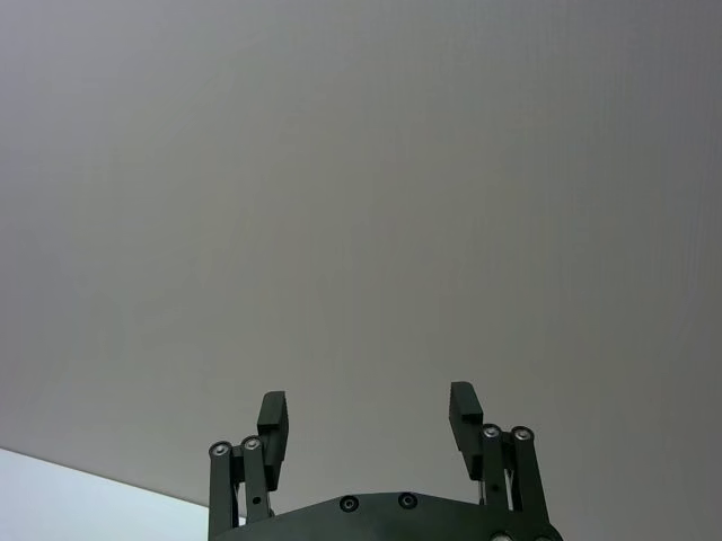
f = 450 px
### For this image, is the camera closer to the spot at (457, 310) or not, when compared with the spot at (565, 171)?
no

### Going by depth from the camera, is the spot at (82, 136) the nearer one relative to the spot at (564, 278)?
no

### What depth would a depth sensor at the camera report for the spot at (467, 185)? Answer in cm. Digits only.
27.3

